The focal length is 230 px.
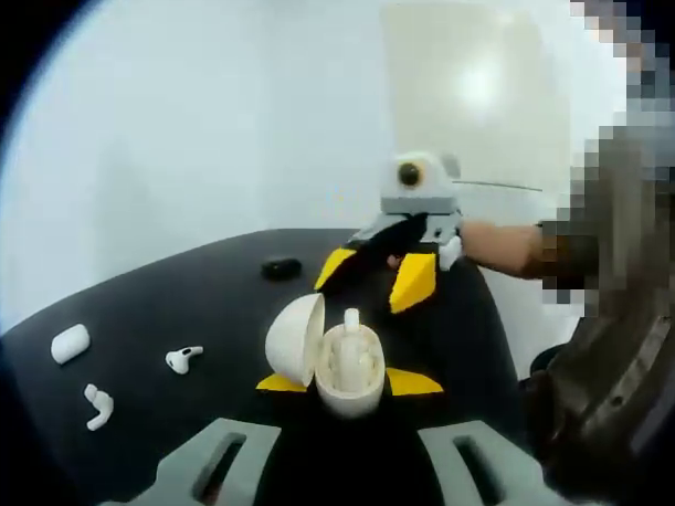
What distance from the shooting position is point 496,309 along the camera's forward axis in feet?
0.583

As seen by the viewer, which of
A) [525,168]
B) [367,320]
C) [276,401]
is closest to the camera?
[276,401]

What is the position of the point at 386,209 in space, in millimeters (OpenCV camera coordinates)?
(51, -46, 241)

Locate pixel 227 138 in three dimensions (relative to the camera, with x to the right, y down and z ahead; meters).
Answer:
(-0.381, -0.391, 0.668)

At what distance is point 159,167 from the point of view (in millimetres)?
467

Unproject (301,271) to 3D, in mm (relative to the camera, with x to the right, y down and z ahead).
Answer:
(-52, 26, 332)

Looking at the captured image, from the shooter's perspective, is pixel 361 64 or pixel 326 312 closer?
pixel 326 312

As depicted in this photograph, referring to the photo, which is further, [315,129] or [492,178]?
[315,129]

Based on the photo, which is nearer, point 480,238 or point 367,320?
point 367,320

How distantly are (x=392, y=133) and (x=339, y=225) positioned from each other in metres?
0.359

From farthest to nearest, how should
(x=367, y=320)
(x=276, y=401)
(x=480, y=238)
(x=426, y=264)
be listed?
(x=480, y=238) > (x=367, y=320) > (x=426, y=264) > (x=276, y=401)

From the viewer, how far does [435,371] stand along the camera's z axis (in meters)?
0.119

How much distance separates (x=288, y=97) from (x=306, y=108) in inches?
3.92

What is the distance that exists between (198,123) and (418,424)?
813mm

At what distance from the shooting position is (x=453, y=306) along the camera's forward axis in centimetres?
19.8

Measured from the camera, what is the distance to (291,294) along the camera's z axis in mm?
252

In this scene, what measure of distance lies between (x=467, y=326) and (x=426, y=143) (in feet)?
2.062

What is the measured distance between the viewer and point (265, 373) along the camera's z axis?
4.98 inches

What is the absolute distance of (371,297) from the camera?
0.233 metres

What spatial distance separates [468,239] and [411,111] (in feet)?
1.784

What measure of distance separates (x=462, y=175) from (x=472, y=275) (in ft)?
1.549

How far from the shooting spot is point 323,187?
78.4cm

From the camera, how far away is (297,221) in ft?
2.811
